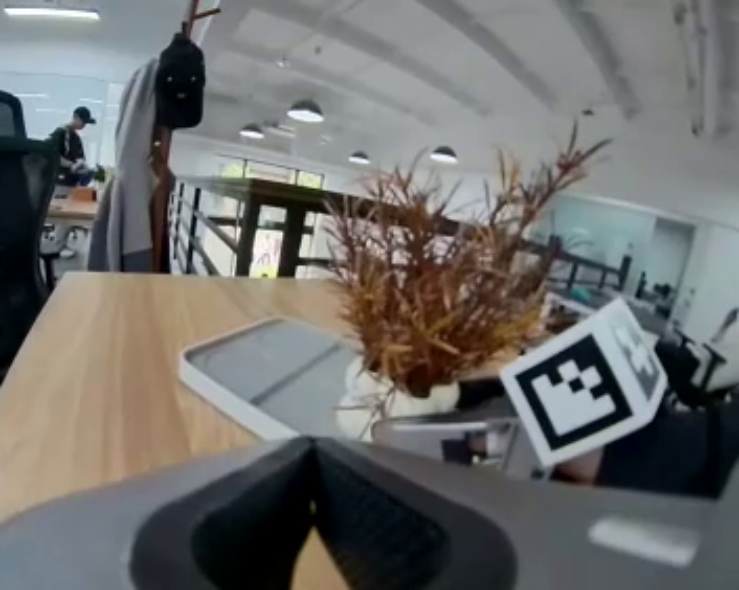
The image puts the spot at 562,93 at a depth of 4.67 m.
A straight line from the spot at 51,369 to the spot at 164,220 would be 0.80 m long.
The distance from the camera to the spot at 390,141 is 6.58 m.
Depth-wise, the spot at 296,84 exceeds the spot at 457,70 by 0.78 m.
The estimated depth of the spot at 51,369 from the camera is 0.24 m.
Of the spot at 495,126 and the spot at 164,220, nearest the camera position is the spot at 164,220.
